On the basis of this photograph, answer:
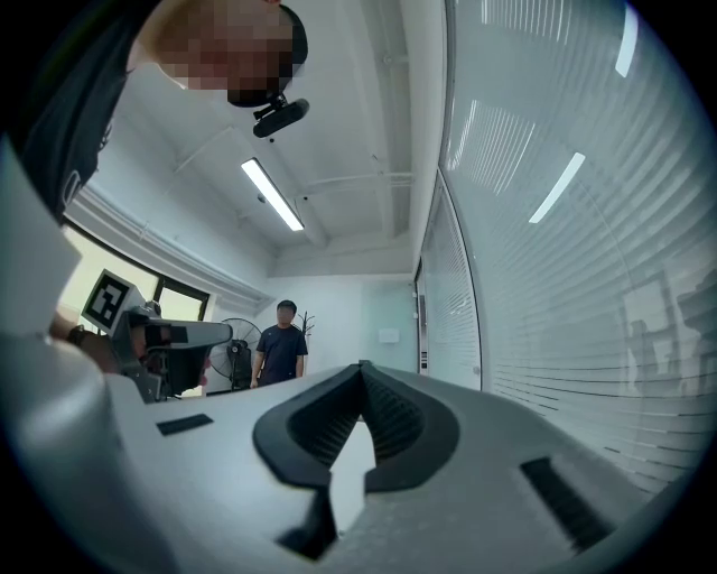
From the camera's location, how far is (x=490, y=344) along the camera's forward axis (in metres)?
0.515

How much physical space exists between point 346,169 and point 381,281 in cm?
178.4

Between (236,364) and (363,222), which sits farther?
(363,222)

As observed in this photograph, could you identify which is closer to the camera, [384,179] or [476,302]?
[476,302]

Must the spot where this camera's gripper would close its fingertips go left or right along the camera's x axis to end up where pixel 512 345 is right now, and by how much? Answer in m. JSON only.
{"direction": "right", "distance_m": 0.471}

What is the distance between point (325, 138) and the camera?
159.8cm

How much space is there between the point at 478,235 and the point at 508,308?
0.328 m

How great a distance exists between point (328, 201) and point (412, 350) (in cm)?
264.8

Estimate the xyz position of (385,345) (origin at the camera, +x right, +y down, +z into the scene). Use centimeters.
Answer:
(40.2, 91.1, 241.7)

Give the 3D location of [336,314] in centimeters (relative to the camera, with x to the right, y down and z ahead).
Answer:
(-36.9, 49.5, 276.5)

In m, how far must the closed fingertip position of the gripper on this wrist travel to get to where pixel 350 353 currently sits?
2.578

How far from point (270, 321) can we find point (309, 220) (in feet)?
6.730

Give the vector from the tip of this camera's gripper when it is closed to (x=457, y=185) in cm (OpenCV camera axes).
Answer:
(52.2, -57.0, 63.0)

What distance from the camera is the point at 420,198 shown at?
1.613 m

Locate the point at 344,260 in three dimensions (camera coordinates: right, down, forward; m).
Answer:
(-0.273, -0.456, 3.178)

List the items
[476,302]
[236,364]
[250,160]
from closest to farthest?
[476,302] < [250,160] < [236,364]

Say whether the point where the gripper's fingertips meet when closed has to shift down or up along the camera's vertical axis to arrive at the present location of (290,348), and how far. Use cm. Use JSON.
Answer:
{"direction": "down", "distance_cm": 58.2}

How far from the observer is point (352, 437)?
2.148 ft

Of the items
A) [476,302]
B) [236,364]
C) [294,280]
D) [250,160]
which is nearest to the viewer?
[476,302]

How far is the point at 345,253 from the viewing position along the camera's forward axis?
10.594 ft

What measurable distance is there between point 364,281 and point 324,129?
2.258 meters

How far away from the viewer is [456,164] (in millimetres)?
698

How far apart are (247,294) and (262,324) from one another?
26.79 inches

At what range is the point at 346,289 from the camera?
2906mm

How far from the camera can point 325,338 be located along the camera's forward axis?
2.656 m

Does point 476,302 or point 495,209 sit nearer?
point 495,209

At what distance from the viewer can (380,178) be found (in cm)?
206.3
